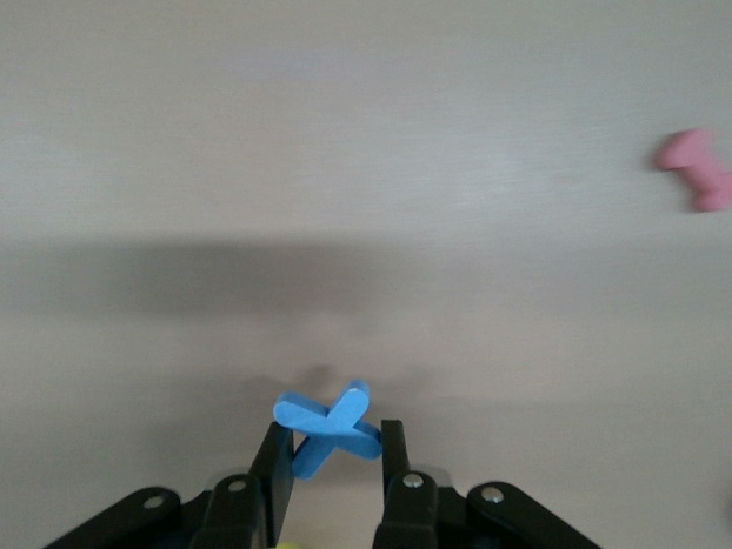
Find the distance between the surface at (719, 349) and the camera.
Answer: Roughly 18.7 centimeters.
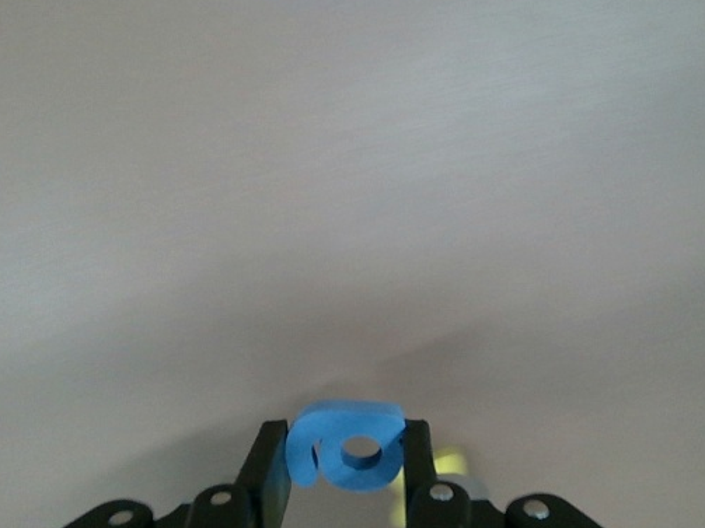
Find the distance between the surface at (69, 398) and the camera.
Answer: Roughly 20.7 centimeters.
